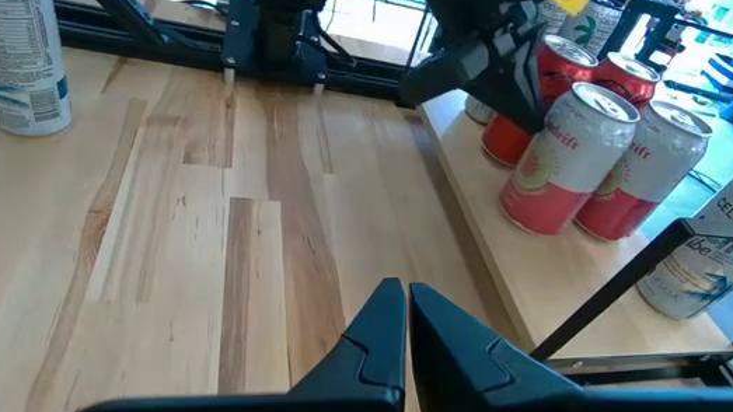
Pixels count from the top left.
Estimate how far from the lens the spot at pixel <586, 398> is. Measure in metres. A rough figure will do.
Maybe 0.04 metres.
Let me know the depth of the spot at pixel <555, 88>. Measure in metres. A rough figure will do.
0.41 metres, roughly.
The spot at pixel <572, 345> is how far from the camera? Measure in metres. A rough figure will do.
The spot at pixel <572, 345> sits about 0.32 metres away.
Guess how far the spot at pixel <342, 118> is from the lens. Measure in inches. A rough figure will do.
Somewhere near 22 inches.
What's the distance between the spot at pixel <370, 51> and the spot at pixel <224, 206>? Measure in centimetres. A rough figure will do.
roughly 40 centimetres
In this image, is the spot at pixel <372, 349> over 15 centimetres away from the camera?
No.
